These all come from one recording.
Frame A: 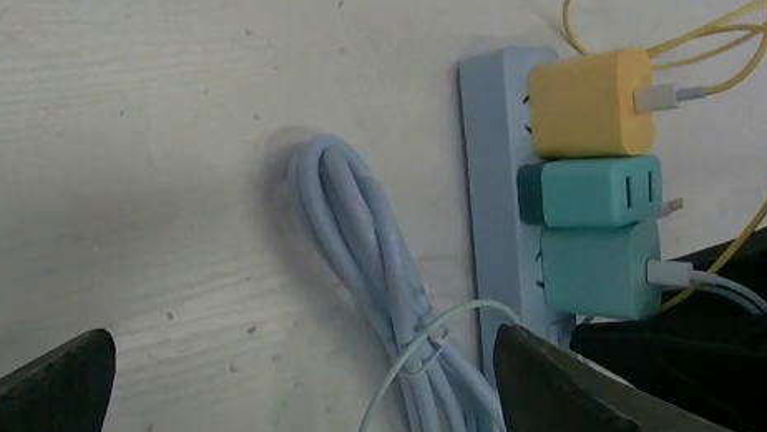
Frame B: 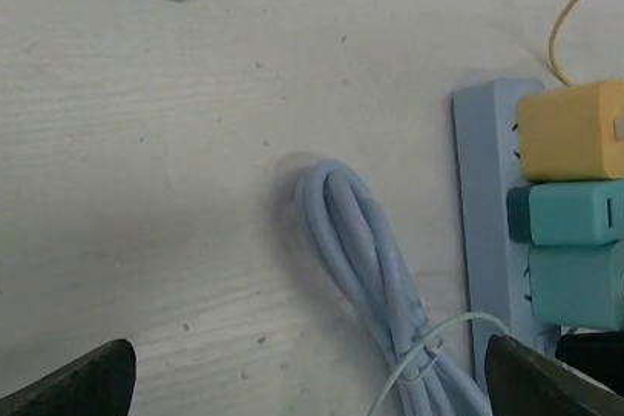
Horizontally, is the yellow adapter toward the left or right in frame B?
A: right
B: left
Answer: A
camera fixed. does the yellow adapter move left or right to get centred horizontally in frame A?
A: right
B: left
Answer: B
